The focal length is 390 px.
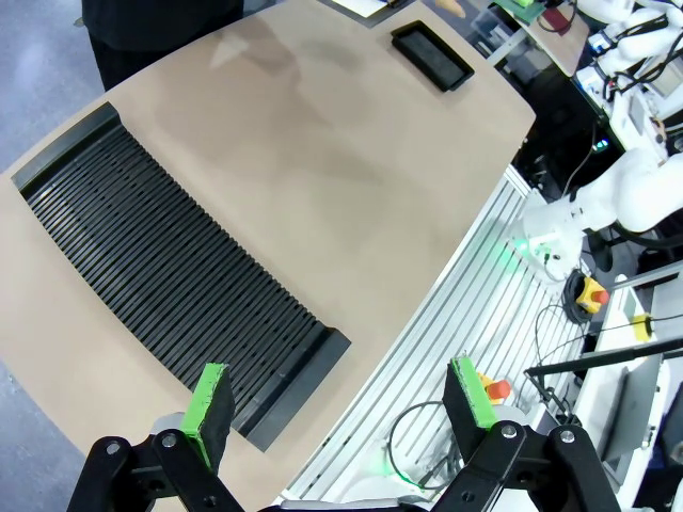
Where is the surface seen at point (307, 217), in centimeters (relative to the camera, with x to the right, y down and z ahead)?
(-4.9, -6.7, 57.0)

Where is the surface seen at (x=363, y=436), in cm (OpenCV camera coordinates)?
(4.1, 32.1, 66.1)

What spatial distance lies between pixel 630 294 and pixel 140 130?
149.1 cm

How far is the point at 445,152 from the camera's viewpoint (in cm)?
72.7

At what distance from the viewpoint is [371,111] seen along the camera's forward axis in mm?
682

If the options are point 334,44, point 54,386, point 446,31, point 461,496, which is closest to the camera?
point 461,496

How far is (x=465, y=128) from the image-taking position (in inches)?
30.56

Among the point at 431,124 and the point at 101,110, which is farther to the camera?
the point at 431,124

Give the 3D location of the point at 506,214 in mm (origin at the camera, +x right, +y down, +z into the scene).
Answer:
(448, -127, 981)

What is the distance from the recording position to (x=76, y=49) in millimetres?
1386

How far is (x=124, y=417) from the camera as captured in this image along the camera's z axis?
0.391 metres

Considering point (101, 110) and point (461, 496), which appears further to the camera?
point (101, 110)

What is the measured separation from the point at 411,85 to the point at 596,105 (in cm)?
140.5

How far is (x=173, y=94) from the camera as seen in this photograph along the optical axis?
0.538 metres

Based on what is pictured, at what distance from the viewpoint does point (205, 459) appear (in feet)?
0.320

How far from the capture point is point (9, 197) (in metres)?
0.390

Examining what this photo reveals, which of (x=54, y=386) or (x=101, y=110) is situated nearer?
(x=54, y=386)

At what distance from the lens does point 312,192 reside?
585mm

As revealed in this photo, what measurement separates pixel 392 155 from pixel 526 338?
1.924ft

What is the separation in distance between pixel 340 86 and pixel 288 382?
522 millimetres

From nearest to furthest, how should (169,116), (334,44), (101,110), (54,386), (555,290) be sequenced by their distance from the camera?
(54,386), (101,110), (169,116), (334,44), (555,290)

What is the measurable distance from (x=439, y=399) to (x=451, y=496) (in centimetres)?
73.0

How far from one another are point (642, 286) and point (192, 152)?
3800 millimetres
